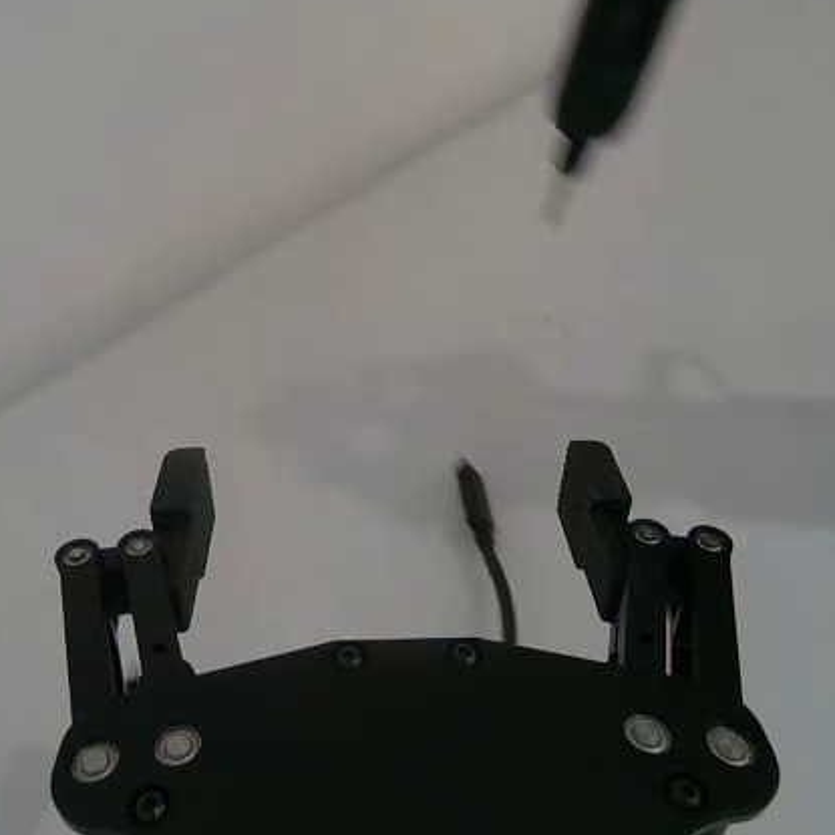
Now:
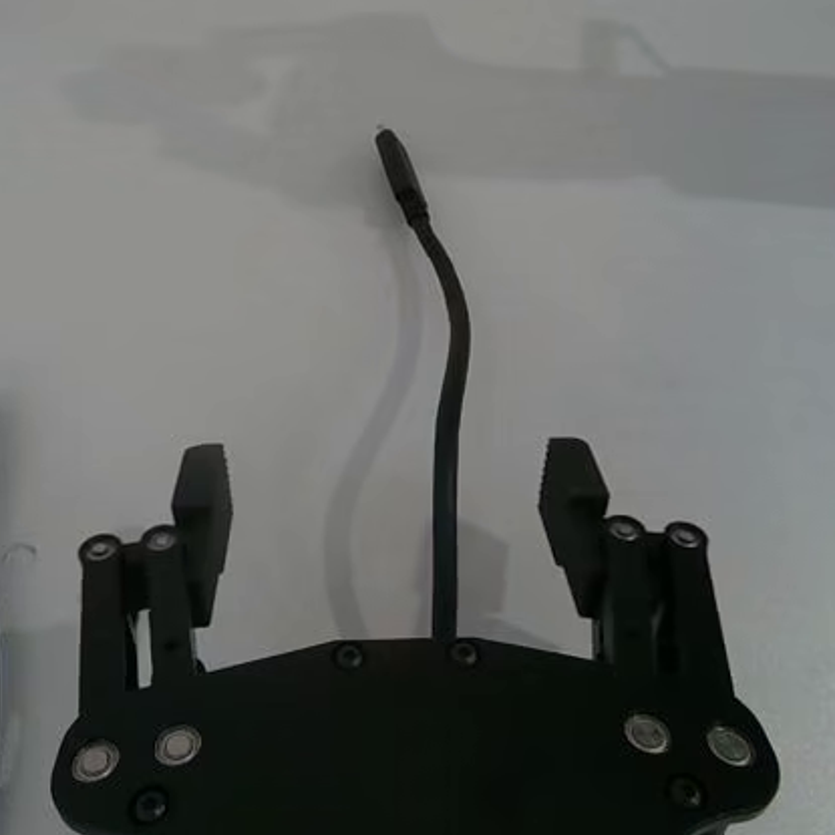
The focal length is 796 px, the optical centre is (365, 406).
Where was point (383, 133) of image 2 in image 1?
[465, 469]
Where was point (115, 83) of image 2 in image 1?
[263, 421]
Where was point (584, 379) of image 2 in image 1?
hidden
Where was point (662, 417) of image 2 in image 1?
hidden
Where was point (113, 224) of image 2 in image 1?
[254, 546]
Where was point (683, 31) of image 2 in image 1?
[738, 356]
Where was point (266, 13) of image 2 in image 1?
[383, 355]
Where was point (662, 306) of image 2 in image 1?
hidden
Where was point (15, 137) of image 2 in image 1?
hidden
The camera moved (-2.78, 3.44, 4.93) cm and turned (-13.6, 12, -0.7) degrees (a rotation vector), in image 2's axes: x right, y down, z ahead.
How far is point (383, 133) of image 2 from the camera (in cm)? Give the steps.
In image 1: (465, 469)
Lens distortion: small
Without the rotation = (465, 469) rotated by (13.6, -12, 0.7) degrees = (297, 278)
Disparity in y = 278 - 133 = 145 px
Pixels from centre = 278 - 406 = -128 px
Depth = (focal length · move down - pixels from centre · move ahead) / disparity = (796 · 3.44 - (-128) · 4.93) / 145 = (2738.24 - (-631.04)) / 145 = 3369.28 / 145 = 23.2 cm
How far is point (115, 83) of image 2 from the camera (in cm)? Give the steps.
In image 1: (263, 421)
Lens distortion: small
Without the rotation = (263, 421) rotated by (13.6, -12, 0.7) degrees = (82, 222)
Disparity in y = 222 - 83 = 139 px
Pixels from centre = 222 - 406 = -184 px
Depth = (focal length · move down - pixels from centre · move ahead) / disparity = (796 · 3.44 - (-184) · 4.93) / 139 = (2738.24 - (-907.12)) / 139 = 3645.36 / 139 = 26.2 cm
